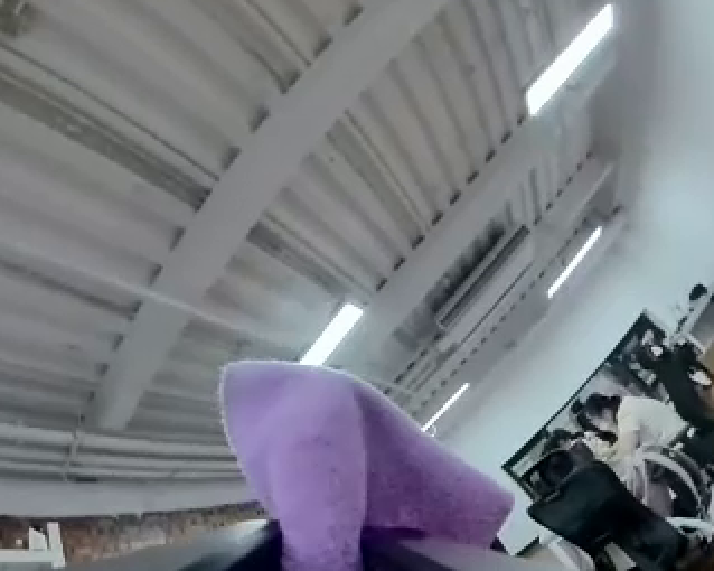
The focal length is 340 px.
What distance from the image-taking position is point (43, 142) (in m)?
1.10

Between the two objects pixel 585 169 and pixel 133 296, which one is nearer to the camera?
pixel 133 296

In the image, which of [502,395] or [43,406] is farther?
[502,395]

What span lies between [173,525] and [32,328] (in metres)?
1.66

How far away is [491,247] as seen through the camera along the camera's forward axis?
3.66 metres

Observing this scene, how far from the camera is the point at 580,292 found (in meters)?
4.39

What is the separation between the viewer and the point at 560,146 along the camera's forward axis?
11.185 feet

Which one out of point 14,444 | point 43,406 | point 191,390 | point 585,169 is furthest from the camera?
point 585,169

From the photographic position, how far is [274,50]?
152.1 centimetres

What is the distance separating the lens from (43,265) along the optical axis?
1.32 meters

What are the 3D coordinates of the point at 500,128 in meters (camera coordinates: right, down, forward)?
(1.204, -1.346, 2.749)

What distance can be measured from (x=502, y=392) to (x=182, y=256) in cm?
445.4

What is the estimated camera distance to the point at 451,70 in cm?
217.7

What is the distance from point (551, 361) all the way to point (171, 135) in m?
4.89

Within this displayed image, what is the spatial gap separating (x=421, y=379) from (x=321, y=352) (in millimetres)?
2371

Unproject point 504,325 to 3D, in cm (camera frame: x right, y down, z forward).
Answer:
(202.8, 50.0, 446.5)

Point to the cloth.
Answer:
[323, 531]

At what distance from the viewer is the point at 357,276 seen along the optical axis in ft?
8.92
